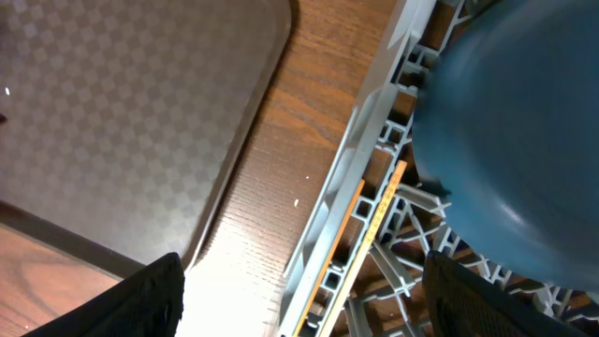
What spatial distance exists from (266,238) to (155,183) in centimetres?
11.4

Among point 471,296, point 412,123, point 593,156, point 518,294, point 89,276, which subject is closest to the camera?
point 471,296

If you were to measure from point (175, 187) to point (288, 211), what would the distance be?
107 millimetres

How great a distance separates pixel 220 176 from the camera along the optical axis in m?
0.277

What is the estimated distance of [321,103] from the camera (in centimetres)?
27.2

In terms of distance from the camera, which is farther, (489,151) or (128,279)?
(489,151)

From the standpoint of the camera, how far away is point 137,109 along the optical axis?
10.99 inches

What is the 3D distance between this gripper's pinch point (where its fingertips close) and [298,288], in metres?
0.091

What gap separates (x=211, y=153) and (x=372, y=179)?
0.147 meters

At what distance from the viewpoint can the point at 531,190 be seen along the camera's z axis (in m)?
0.164

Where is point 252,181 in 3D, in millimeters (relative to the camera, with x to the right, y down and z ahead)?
(-40, 13, 278)

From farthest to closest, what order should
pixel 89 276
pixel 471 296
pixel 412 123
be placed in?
1. pixel 89 276
2. pixel 412 123
3. pixel 471 296

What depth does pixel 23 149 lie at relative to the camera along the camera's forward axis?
286 millimetres

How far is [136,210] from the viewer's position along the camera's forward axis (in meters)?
0.283

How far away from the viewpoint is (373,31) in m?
0.267

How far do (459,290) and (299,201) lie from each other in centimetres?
20.8

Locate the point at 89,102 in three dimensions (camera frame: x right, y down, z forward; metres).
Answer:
(-0.194, -0.060, 0.281)

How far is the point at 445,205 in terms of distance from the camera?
0.587ft

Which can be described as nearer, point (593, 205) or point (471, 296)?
point (471, 296)

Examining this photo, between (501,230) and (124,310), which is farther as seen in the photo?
(501,230)

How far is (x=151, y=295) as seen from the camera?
80 mm

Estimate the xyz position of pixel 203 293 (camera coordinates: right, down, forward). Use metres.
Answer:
(-0.088, 0.119, 0.285)

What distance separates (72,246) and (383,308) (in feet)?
0.976

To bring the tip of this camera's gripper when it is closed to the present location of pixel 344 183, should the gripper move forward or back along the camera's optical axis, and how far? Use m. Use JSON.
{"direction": "forward", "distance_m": 0.080}

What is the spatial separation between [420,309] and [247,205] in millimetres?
183

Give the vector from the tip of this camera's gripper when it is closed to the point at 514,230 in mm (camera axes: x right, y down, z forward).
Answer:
(122, 1, 74)

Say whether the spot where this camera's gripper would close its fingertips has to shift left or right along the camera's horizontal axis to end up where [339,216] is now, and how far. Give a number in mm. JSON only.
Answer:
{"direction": "right", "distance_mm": 25}
